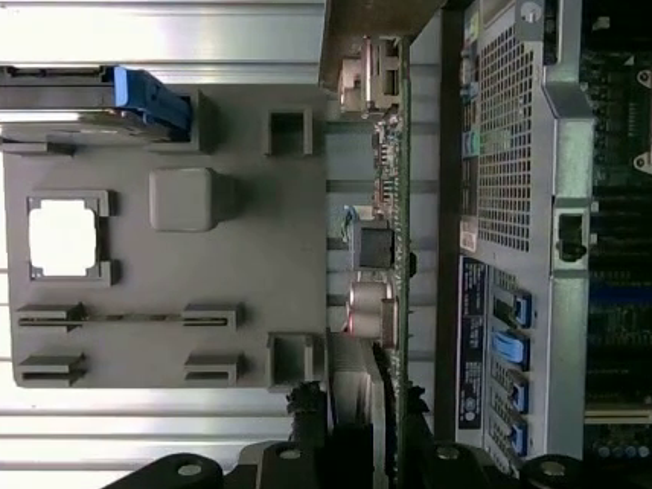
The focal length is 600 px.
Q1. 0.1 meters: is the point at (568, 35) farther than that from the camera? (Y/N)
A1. Y

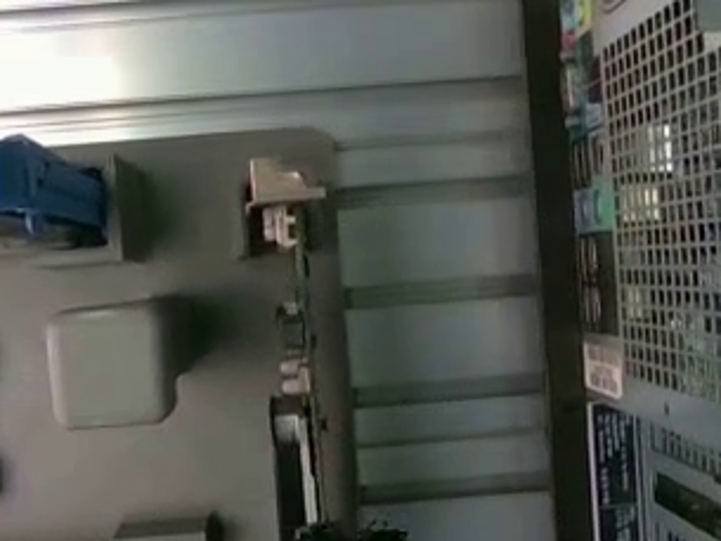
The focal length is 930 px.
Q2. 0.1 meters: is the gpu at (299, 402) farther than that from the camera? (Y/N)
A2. Y

